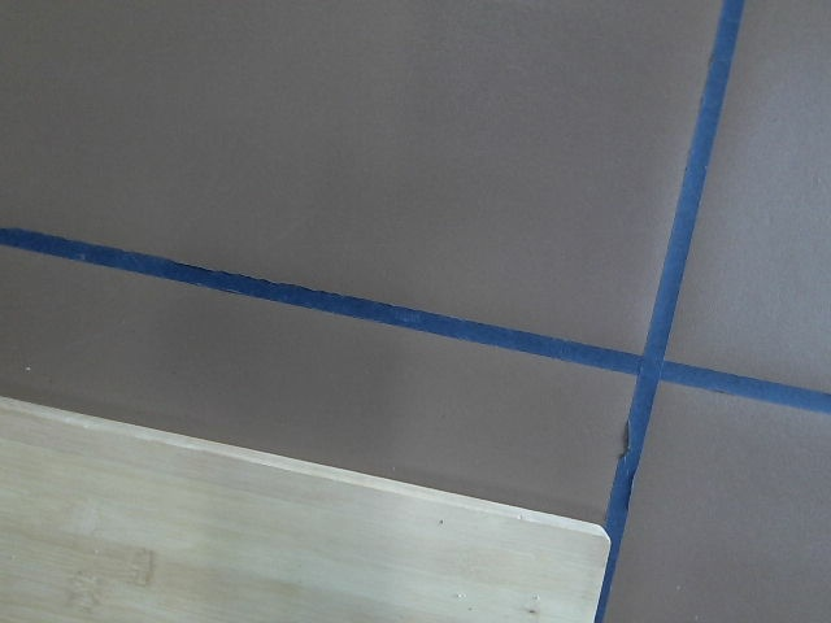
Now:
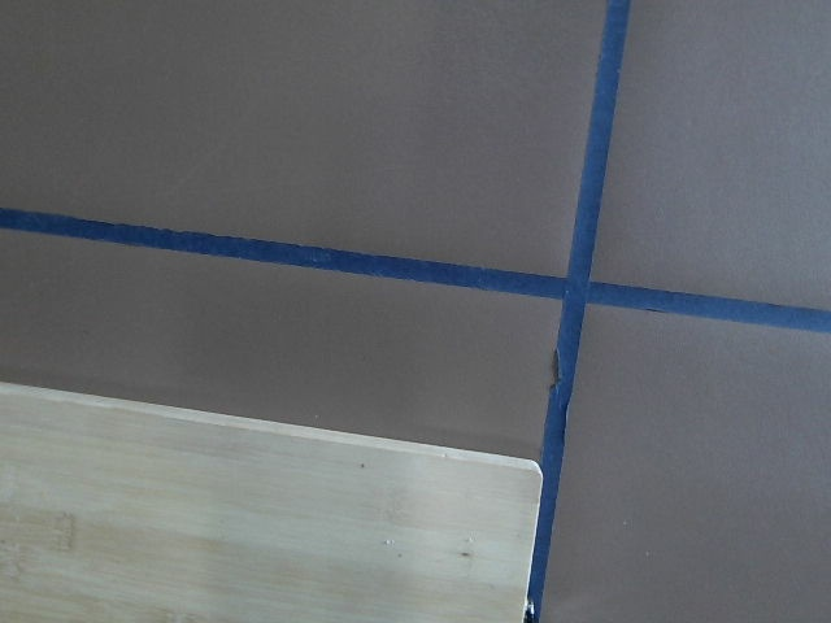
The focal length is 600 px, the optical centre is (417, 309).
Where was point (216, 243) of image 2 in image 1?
[311, 296]
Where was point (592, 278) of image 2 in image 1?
[666, 357]
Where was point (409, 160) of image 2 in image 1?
[504, 233]
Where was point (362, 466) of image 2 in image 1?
[440, 522]
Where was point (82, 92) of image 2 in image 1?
[191, 141]
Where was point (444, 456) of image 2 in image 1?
[518, 517]
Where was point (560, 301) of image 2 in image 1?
[634, 377]
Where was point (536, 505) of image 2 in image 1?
[603, 569]
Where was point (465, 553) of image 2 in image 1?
[532, 610]
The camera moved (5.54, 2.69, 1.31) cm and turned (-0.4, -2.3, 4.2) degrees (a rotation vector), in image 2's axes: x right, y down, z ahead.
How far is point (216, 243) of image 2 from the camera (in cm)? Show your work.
Same point in image 1: (311, 296)
Lens distortion: small
With the camera's turn undone = (311, 296) rotated by (0.4, 2.3, -4.2) degrees = (335, 299)
Shift in x = 335 - 216 = 119 px
Pixels from centre = 335 - 417 = -82 px
Depth = (focal length * move right - pixels from centre * move ahead) / shift = (600 * 5.54 - (-82) * 1.31) / 119 = (3324 - (-107.42)) / 119 = 3431.42 / 119 = 28.8 cm
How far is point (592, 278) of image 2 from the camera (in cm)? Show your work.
Same point in image 1: (666, 357)
Lens distortion: small
With the camera's turn undone = (666, 357) rotated by (0.4, 2.3, -4.2) degrees = (697, 334)
Shift in x = 697 - 592 = 105 px
Pixels from centre = 697 - 417 = 280 px
Depth = (focal length * move right - pixels from centre * move ahead) / shift = (600 * 5.54 - 280 * 1.31) / 105 = (3324 - 366.8) / 105 = 2957.2 / 105 = 28.2 cm
